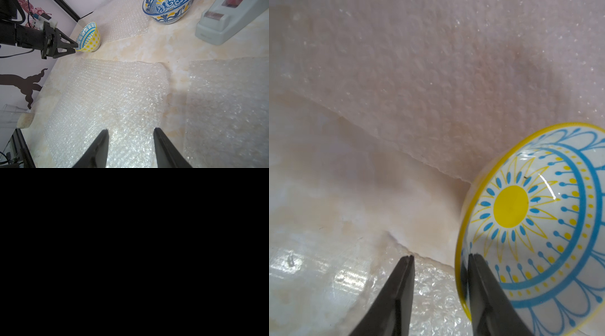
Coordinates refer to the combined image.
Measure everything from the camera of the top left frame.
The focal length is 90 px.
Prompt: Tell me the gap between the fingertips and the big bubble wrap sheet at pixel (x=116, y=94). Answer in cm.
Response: 15.8 centimetres.

